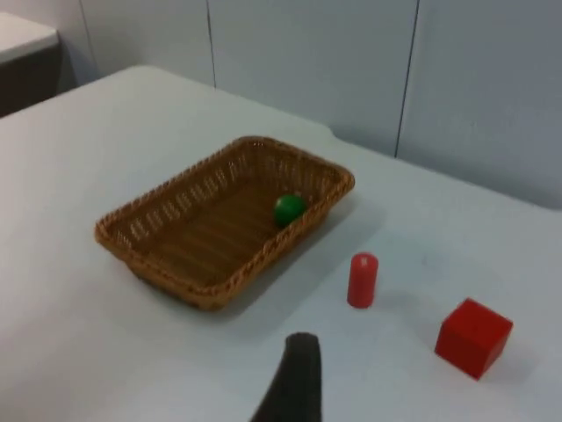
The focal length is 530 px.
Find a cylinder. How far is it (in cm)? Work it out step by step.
Position in the image: (362, 280)
Edges: (349, 278), (375, 282)
Size in pixels = √((375 − 349)² + (282 − 278)²) = 26 px
Real size ≈ 2.8 cm
Distance = focal length × real size ÷ size in pixels = 530 × 2.8 ÷ 26 = 57.1 cm
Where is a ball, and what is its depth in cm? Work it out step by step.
Position in the image: (289, 210)
Edges: (274, 218), (302, 197)
Size in pixels = √((302 − 274)² + (218 − 197)²) = 35 px
Real size ≈ 4.5 cm
Distance = focal length × real size ÷ size in pixels = 530 × 4.5 ÷ 35 = 68.1 cm
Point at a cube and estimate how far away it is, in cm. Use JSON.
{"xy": [473, 336], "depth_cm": 49.9}
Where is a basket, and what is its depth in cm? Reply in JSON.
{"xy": [168, 275], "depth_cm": 54.5}
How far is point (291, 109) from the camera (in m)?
0.983
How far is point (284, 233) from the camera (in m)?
0.605
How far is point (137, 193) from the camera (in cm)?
77.7
